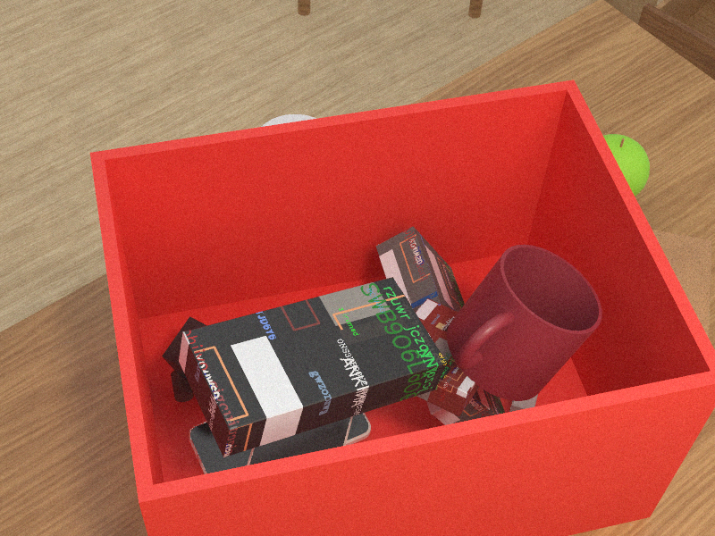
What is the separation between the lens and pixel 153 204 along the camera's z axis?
2.954 ft

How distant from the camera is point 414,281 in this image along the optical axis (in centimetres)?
95.2

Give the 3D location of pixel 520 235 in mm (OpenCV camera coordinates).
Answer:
(158, -32, 1064)

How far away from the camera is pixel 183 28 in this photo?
7.861 feet

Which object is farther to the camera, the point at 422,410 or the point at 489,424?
the point at 422,410

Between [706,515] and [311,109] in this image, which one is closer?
[706,515]

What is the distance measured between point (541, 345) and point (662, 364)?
0.328ft

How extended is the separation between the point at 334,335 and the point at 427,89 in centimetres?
158.0

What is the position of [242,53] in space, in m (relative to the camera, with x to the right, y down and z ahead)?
(-0.246, -0.460, 2.355)

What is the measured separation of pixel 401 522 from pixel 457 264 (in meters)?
0.336

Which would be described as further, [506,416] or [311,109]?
[311,109]

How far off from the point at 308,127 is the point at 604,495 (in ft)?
1.217

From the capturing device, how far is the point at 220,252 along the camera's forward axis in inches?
38.25

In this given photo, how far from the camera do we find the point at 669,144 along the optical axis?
1186 millimetres

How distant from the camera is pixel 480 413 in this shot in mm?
906

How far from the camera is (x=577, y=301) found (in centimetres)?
85.5

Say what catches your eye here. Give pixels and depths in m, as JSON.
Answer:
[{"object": "mug", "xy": [517, 331], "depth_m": 0.798}]

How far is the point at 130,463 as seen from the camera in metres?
0.935
